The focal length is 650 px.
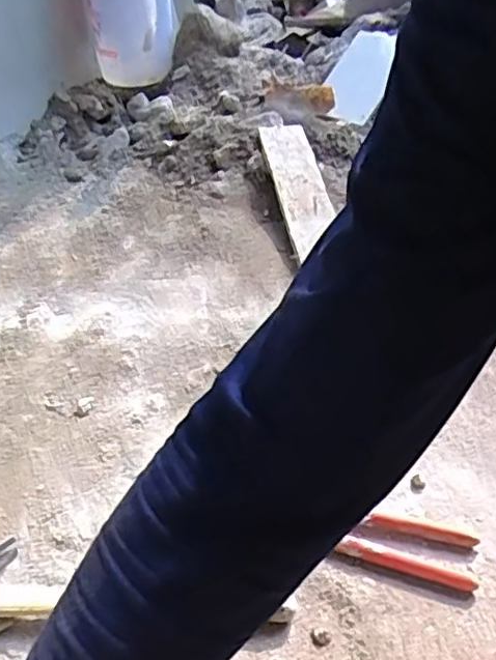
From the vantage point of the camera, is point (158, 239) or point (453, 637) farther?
point (158, 239)

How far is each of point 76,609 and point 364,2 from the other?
1.442 metres

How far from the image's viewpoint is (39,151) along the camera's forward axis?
103.4 cm

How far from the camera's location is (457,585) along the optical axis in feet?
1.691

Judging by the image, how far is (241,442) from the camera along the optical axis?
297mm

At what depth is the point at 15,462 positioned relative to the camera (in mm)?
590

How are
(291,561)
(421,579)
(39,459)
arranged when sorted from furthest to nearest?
1. (39,459)
2. (421,579)
3. (291,561)

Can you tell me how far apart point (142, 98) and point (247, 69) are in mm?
199

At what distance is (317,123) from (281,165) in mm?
135

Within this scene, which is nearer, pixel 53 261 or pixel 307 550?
pixel 307 550

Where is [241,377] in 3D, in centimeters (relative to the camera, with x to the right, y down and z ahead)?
(-0.4, 2.4, 31.5)

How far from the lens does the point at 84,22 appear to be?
1.075 metres

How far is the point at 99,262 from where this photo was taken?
2.779ft

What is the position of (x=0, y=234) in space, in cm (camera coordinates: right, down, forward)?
(-34.3, -13.2, 88.5)

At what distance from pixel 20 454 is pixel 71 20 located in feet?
2.486

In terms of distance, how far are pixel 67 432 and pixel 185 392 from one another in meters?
0.127

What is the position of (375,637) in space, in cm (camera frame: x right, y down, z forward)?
(9.5, 23.1, 47.9)

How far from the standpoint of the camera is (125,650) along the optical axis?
28.6cm

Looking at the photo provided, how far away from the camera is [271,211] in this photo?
0.935 meters

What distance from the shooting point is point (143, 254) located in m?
0.862

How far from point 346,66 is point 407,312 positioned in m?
0.943

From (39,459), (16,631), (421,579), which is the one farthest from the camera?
(39,459)

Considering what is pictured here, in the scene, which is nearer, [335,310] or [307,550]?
[335,310]
